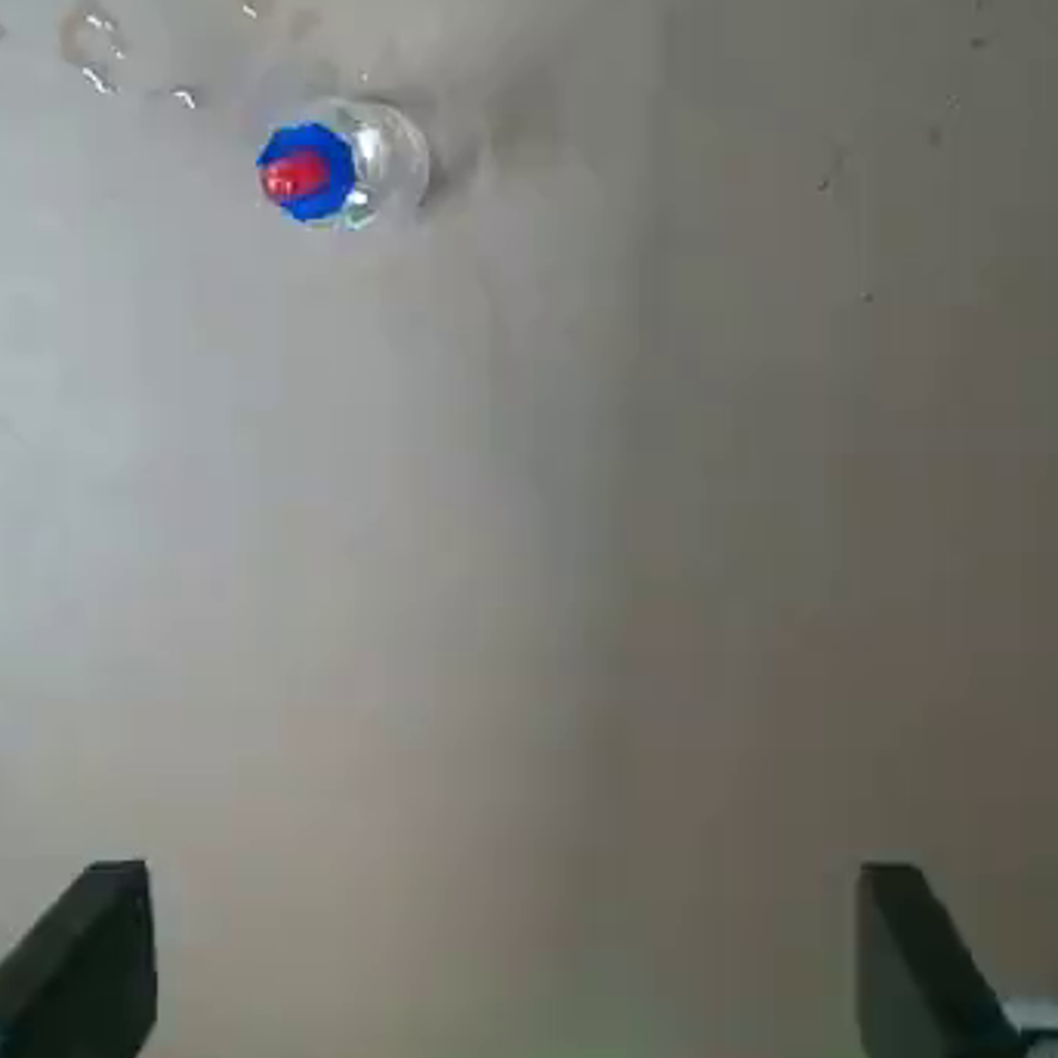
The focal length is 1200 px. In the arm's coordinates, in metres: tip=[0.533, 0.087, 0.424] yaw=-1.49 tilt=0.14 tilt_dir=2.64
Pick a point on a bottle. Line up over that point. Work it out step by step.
Bottle: at (347, 161)
Spot straight below the gripper: (632, 371)
Offset right in the picture ≈ -0.103 m
Offset up in the picture ≈ 0.097 m
Picture right, in the arm's axes = (cos(yaw), sin(yaw)) = (cos(-1.49), sin(-1.49)) = (0.081, -0.997)
Picture up, in the arm's axes = (-sin(yaw), cos(yaw)) = (0.997, 0.081)
Move = offset right × picture right + offset up × picture up = -0.103 × (0.081, -0.997) + 0.097 × (0.997, 0.081) = (0.088, 0.111) m
Target = tip + move = (0.533, 0.087) + (0.088, 0.111) = (0.621, 0.198) m
Distance to move = √(0.088² + 0.111²) = 0.142 m
Lined up before moving (within 0.02 m)? 0.142 ≥ 0.02, so no
